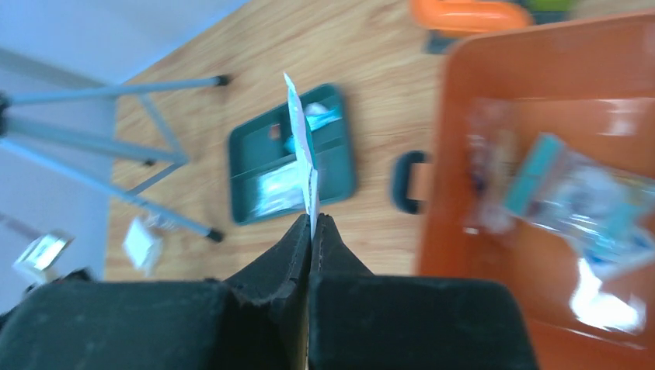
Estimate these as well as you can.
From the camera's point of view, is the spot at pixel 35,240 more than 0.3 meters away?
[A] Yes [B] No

A

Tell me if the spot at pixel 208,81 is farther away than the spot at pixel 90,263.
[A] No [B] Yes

A

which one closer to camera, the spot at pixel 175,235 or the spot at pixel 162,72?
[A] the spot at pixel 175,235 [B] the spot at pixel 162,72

A

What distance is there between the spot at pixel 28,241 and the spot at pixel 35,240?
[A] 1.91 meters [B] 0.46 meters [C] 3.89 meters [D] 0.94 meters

B

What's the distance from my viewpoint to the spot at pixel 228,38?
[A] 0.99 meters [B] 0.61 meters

B

